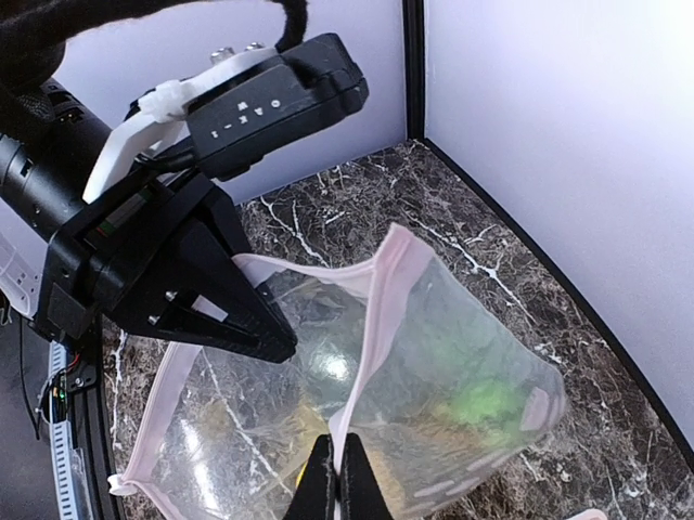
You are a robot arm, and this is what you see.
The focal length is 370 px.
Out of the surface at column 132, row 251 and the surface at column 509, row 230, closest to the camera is the surface at column 132, row 251.
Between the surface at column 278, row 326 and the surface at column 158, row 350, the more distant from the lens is the surface at column 158, row 350.
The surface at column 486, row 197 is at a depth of 62.6 cm.
